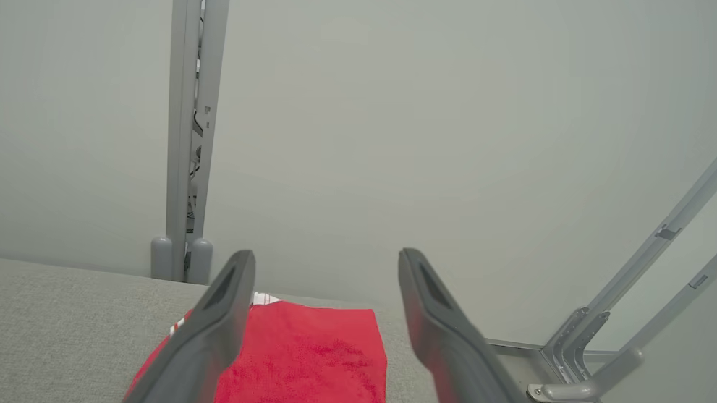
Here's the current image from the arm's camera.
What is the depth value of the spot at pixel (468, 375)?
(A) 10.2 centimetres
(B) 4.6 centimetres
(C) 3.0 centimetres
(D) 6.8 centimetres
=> D
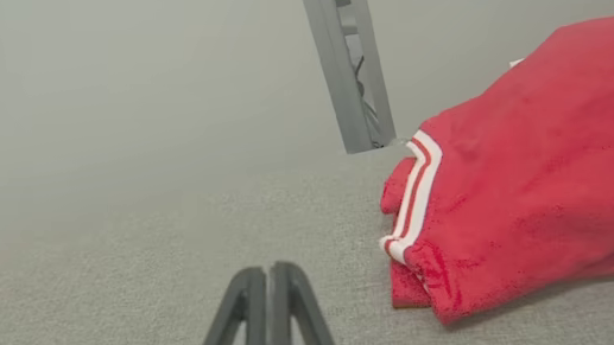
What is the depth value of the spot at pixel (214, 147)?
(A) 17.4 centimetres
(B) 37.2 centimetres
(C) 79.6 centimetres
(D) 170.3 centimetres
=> C
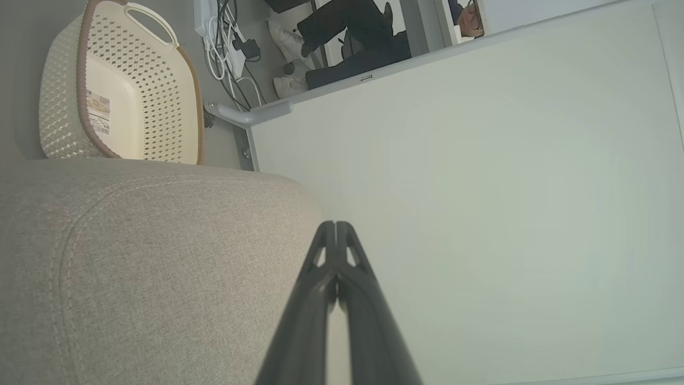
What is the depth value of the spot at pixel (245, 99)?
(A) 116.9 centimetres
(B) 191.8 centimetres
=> A
